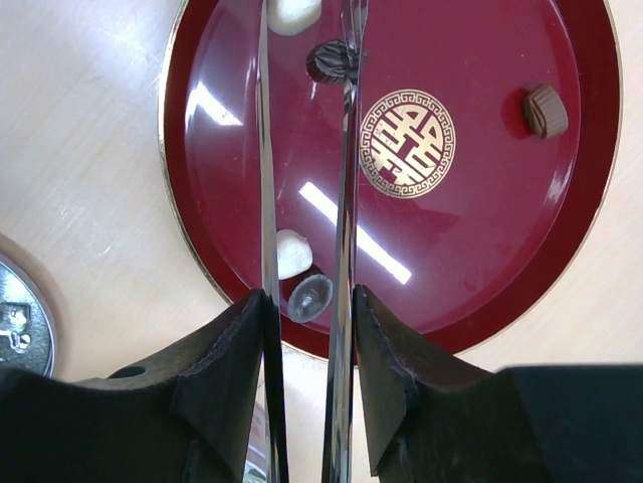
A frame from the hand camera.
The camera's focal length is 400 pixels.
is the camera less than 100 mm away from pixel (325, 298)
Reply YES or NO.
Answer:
NO
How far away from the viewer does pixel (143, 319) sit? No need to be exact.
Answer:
approx. 25 cm
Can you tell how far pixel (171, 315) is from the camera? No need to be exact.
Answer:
approx. 25 cm
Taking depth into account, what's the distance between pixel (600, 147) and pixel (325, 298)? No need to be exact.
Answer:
approx. 22 cm
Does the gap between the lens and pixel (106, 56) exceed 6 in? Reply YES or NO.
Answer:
YES
